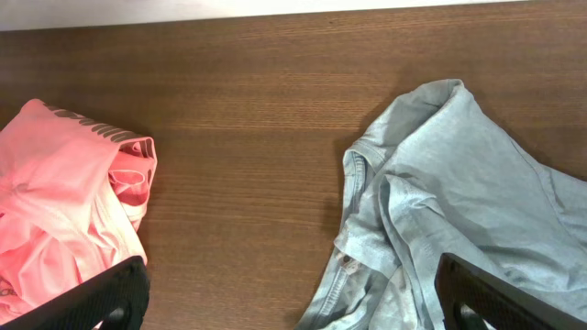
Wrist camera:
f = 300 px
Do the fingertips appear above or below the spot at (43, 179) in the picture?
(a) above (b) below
b
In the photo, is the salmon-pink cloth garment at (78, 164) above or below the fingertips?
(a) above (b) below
a
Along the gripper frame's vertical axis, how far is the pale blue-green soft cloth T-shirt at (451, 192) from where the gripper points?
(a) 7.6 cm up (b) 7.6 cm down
b
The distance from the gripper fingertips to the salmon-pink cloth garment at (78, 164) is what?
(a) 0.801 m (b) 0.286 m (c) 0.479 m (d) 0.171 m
b
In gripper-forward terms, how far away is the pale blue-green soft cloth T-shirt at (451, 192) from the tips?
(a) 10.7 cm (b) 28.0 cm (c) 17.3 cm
c
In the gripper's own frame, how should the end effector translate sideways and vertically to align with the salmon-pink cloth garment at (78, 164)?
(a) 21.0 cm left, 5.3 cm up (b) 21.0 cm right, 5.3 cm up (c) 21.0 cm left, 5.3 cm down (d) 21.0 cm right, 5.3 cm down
c
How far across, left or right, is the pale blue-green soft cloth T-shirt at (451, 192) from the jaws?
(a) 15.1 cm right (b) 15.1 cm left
a
